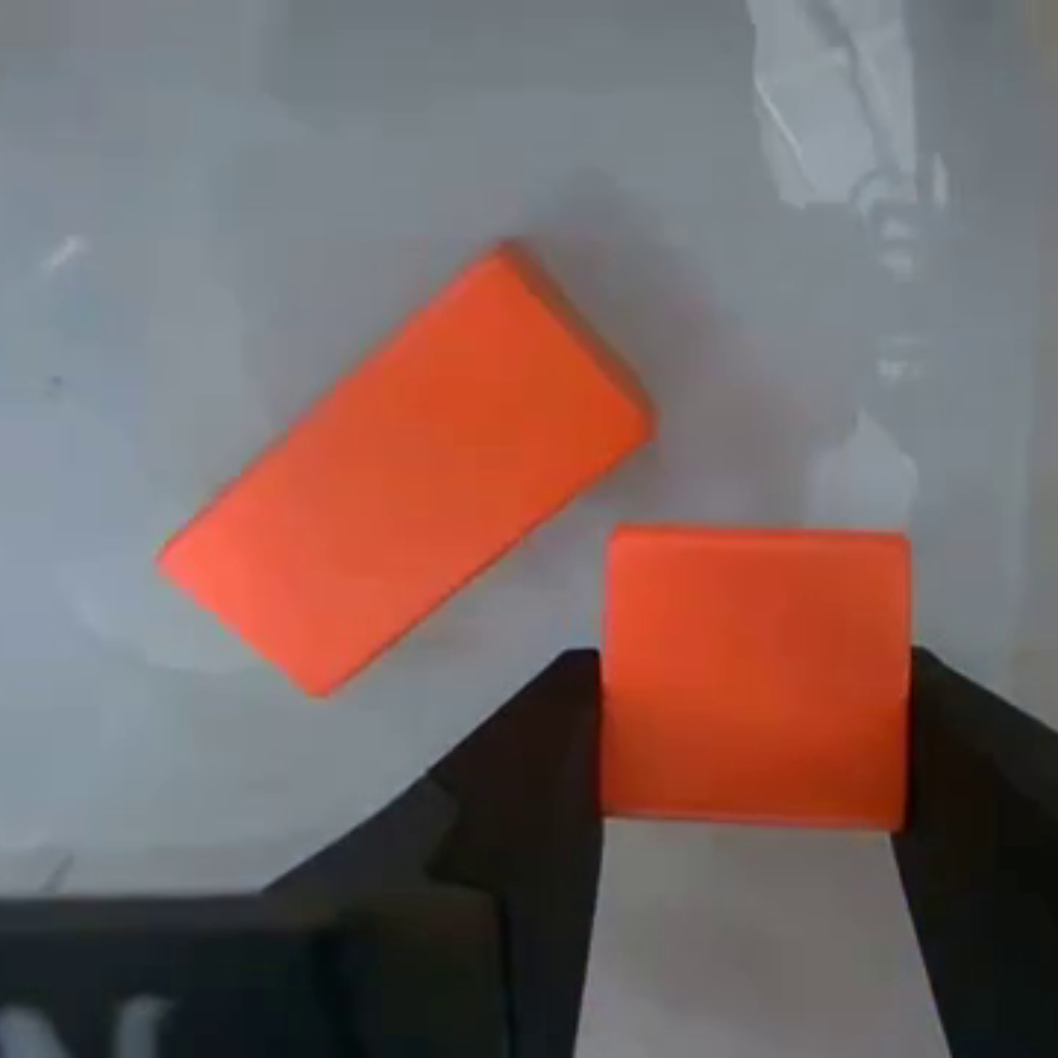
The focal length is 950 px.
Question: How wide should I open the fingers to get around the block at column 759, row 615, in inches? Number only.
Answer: 1.1

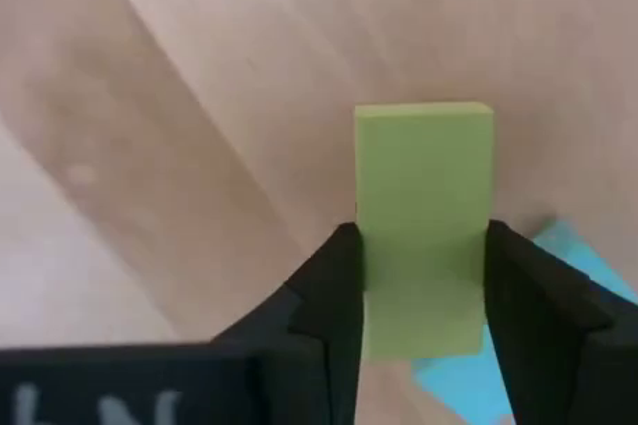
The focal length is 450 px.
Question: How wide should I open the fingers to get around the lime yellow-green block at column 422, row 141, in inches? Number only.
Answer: 1.0

